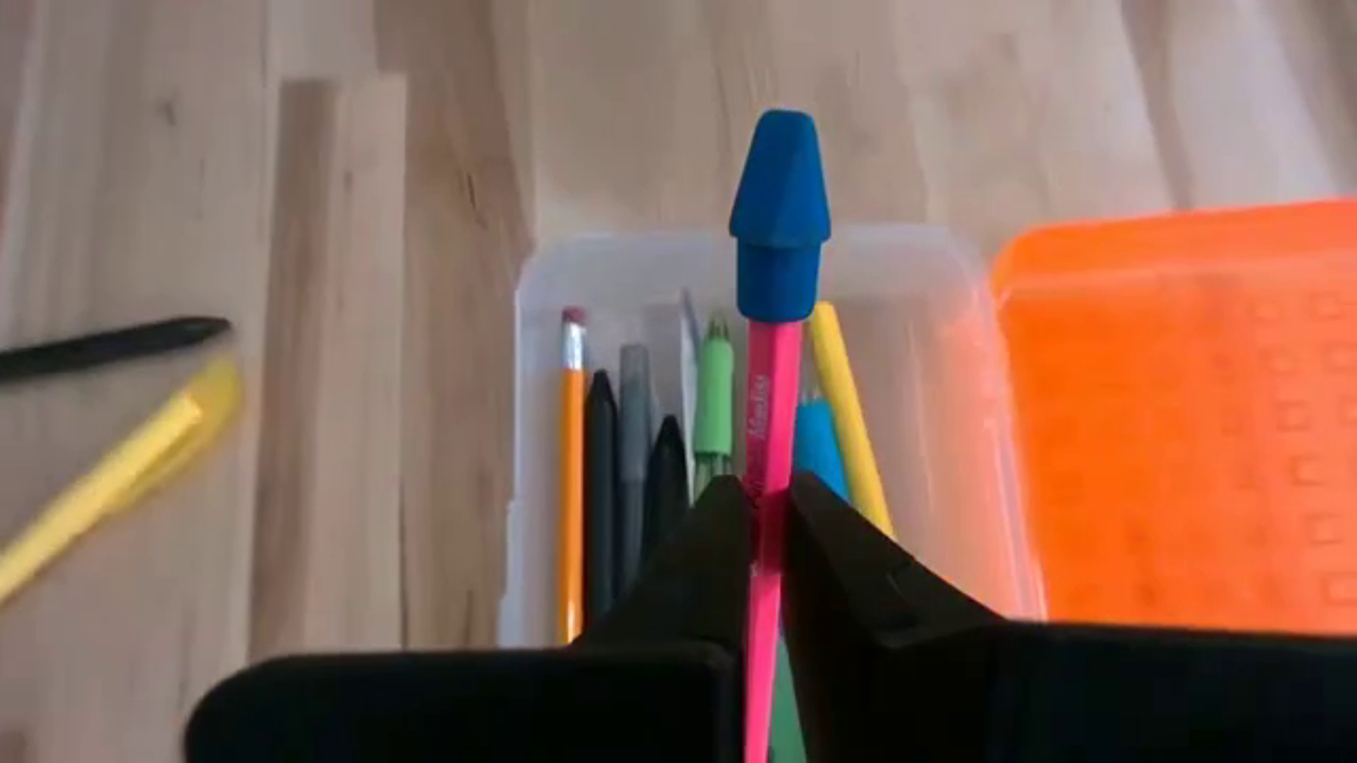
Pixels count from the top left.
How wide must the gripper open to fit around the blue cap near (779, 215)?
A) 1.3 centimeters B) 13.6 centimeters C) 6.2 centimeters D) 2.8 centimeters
A
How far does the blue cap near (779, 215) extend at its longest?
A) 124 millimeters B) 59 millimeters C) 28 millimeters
C
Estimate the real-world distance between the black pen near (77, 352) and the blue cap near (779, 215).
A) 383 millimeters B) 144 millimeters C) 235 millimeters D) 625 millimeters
C
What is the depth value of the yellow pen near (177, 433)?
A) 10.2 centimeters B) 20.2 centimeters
B
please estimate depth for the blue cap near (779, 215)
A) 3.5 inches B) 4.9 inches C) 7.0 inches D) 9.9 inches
A
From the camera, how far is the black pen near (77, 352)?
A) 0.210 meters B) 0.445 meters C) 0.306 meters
A
